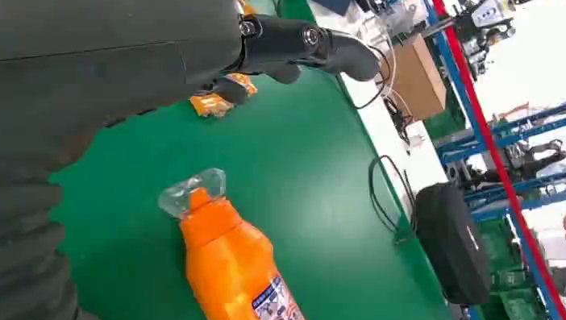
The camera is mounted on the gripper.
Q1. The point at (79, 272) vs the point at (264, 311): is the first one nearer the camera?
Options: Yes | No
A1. Yes

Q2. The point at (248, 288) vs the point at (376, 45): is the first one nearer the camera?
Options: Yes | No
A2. Yes

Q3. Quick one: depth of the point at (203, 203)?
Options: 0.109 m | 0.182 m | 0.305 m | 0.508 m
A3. 0.305 m

